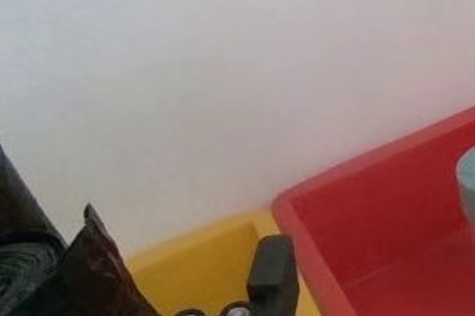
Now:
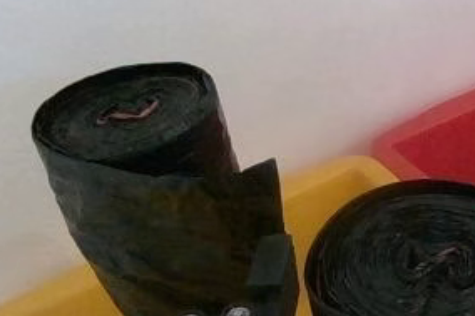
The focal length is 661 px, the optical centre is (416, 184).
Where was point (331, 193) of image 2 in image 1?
[221, 247]
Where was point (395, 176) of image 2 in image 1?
[279, 230]
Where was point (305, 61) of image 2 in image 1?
[184, 128]
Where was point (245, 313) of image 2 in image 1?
on the gripper
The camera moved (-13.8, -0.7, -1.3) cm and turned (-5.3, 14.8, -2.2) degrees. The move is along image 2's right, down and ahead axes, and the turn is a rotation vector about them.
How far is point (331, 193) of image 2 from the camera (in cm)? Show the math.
In image 1: (221, 247)
Lens distortion: small
Corrected for the turn = (221, 247) rotated by (5.3, -14.8, 2.2) degrees = (15, 177)
Shift in x = 15 - 331 = -316 px
Pixels from centre = 15 - 416 = -401 px
Depth = (focal length * move right - pixels from centre * move ahead) / shift = (661 * (-13.8) - (-401) * (-1.3)) / (-316) = (-9121.8 - 521.3) / (-316) = -9643.1 / (-316) = 30.5 cm
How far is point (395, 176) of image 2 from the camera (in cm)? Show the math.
In image 1: (279, 230)
Lens distortion: small
Corrected for the turn = (279, 230) rotated by (5.3, -14.8, 2.2) degrees = (86, 161)
Shift in x = 86 - 395 = -309 px
Pixels from centre = 86 - 416 = -330 px
Depth = (focal length * move right - pixels from centre * move ahead) / shift = (661 * (-13.8) - (-330) * (-1.3)) / (-309) = (-9121.8 - 429) / (-309) = -9550.8 / (-309) = 30.9 cm
